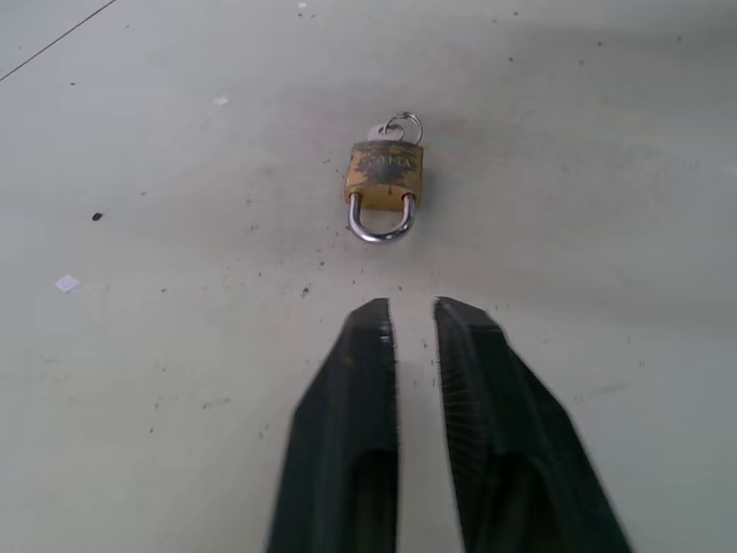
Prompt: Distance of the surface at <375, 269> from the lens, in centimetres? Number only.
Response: 13.1

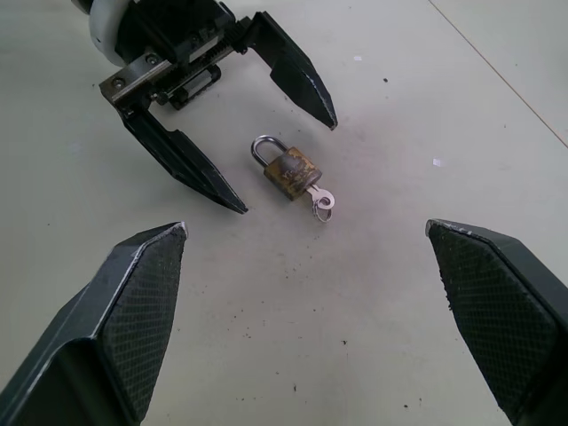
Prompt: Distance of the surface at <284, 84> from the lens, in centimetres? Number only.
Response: 20.8

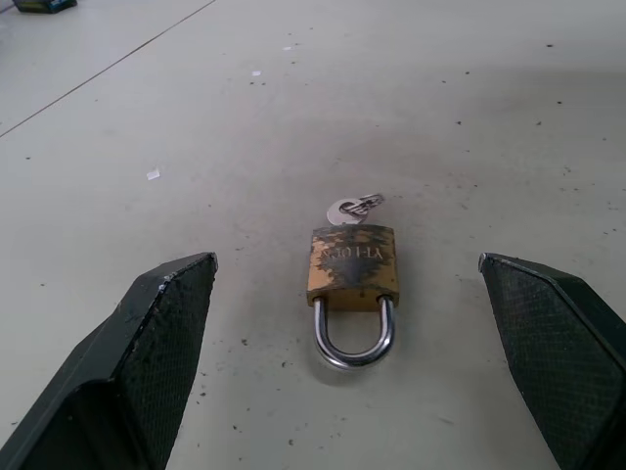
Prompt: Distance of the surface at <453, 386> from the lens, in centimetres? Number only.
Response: 8.8

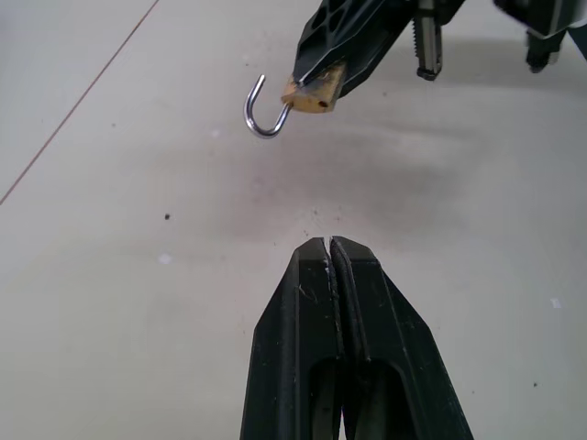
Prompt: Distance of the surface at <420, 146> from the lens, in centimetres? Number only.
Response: 22.7

